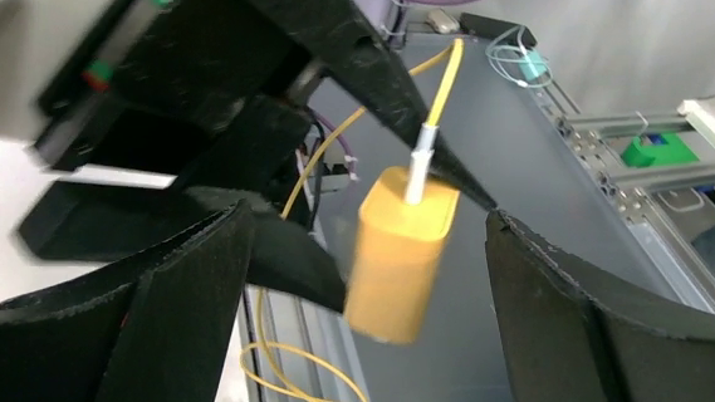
The side-to-side move that centers the gripper on the yellow plug seen at <402, 238> is 1.0 cm to the right.
Along the camera's viewing axis, the yellow plug seen at <402, 238> is 14.3 cm out.
